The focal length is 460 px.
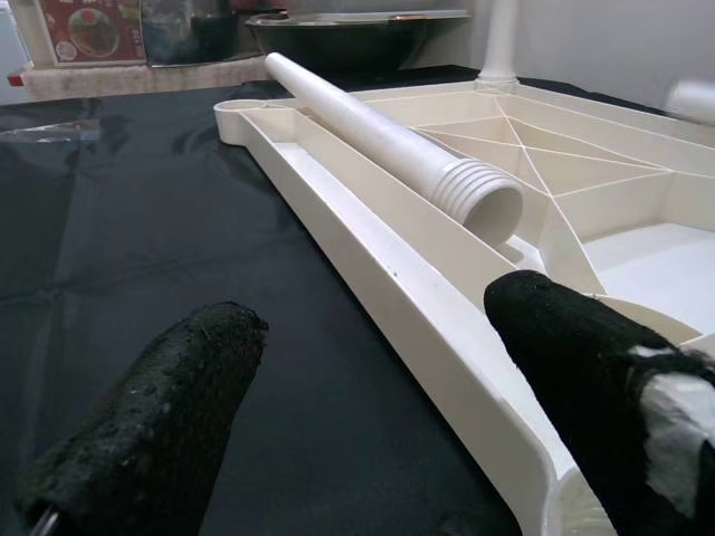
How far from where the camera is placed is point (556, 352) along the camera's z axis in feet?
0.252

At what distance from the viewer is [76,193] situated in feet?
1.211

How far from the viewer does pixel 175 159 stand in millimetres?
436

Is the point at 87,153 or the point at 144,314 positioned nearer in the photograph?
the point at 144,314

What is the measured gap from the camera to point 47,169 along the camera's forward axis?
0.417m

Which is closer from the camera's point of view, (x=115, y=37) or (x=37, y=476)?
(x=37, y=476)

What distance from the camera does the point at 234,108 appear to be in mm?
453

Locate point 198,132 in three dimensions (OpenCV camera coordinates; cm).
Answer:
(-18.2, -16.0, 50.8)

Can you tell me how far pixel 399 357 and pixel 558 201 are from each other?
0.127m

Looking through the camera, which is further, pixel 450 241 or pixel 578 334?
pixel 450 241

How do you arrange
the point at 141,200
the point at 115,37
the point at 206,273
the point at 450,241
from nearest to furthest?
the point at 450,241, the point at 206,273, the point at 141,200, the point at 115,37

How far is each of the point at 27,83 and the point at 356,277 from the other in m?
1.048

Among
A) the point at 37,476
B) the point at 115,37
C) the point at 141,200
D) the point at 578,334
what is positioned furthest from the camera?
the point at 115,37

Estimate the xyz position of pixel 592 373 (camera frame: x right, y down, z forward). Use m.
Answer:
(0.035, 0.015, 0.068)

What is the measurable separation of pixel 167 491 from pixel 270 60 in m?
0.492

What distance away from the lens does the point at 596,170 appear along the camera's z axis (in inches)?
11.82

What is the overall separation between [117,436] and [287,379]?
0.469ft

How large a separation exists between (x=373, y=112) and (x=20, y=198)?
29.1 cm

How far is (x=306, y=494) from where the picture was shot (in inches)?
6.08

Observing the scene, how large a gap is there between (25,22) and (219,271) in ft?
3.352

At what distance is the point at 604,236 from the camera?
278mm

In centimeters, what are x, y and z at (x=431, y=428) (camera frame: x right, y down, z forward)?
(2.7, 5.9, 17.3)

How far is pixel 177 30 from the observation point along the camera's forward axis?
3.184 feet
